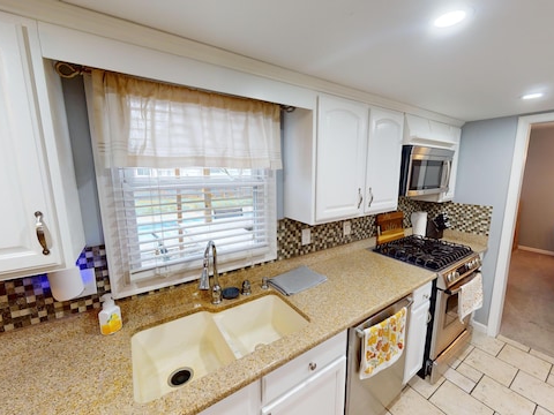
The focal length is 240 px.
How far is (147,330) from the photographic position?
46.0 inches

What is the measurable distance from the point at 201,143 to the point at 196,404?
3.52 ft

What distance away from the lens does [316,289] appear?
4.74 feet

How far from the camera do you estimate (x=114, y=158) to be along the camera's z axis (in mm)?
1107

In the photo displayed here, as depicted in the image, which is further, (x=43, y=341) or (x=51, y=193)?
(x=43, y=341)

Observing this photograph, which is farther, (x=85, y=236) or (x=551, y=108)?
(x=551, y=108)

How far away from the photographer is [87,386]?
85cm

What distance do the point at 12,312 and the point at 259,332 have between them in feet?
3.63

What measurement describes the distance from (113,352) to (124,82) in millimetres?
1115

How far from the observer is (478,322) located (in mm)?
2362

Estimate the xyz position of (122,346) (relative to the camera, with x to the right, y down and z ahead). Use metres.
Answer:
(-0.62, 0.57, 1.03)

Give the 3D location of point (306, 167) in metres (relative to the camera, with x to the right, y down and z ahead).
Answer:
(0.19, -0.25, 1.51)

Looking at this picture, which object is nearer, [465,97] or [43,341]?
[43,341]

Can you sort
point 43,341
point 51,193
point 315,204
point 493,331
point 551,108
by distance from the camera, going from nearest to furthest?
point 51,193 → point 43,341 → point 315,204 → point 551,108 → point 493,331

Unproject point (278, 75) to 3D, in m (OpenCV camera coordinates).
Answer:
(0.02, -0.69, 1.27)

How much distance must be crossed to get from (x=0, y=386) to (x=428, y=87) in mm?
2333

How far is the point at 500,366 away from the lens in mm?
1905

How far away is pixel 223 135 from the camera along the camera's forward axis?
4.36ft

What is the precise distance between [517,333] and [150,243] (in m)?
3.35

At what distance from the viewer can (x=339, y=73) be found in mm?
1282

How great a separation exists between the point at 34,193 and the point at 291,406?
127cm

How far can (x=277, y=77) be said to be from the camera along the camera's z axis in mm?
1272

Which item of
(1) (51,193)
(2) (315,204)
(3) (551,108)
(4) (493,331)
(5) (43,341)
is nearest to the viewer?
(1) (51,193)
